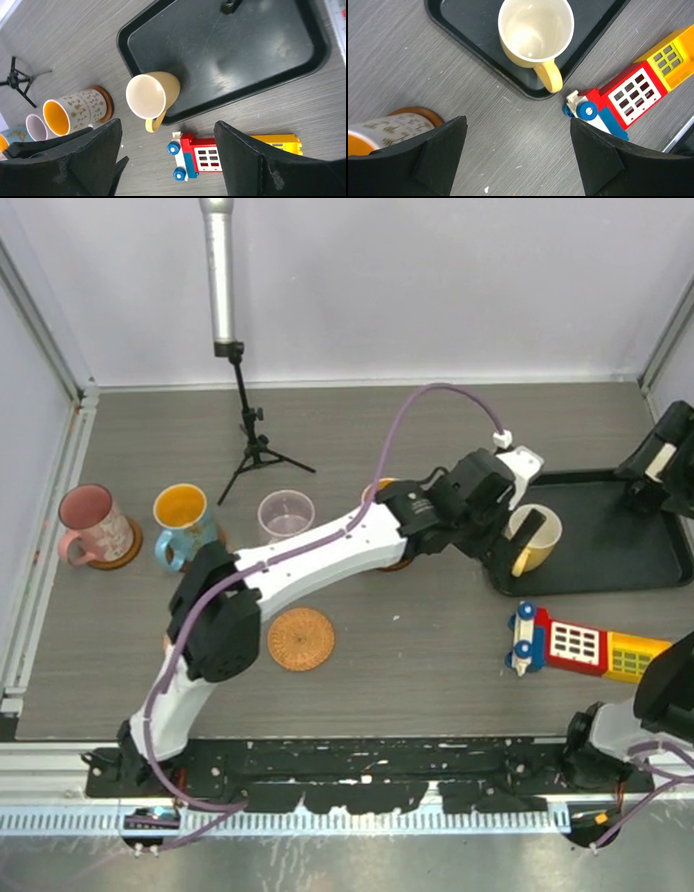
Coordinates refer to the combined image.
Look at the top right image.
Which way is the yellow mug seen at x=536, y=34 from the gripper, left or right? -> Right
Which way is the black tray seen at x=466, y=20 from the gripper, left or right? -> Left
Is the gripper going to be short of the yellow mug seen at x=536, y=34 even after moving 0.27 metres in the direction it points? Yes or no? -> No
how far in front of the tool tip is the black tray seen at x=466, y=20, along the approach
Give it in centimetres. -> 18.9 centimetres
